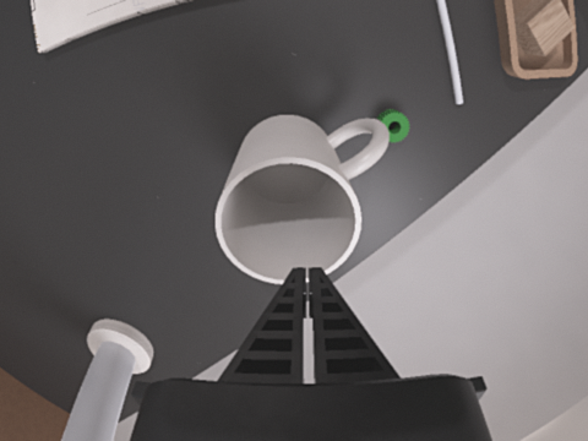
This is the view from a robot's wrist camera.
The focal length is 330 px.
> does the gear near [399, 125] exceed 20 centimetres in distance from the camera
yes
> does the tray near [555, 59] exceed 50 centimetres in distance from the camera
no
> does the mug near [294, 197] exceed 20 centimetres in distance from the camera
yes
> does the block near [542, 26] exceed 40 centimetres in distance from the camera
no
> does pixel [339, 6] exceed 50 centimetres in distance from the camera
no
> does pixel [349, 248] exceed 30 centimetres in distance from the camera
no
> Estimate how far from the lens pixel [534, 267] is. Give it in cm. Tell me briefly.
The camera sees pixel [534, 267] at a depth of 128.4 centimetres.
> Give the depth of pixel [42, 413] relative to the camera. Give it in cm. Tell me briefly.
The range from the camera to pixel [42, 413] is 45.8 centimetres.
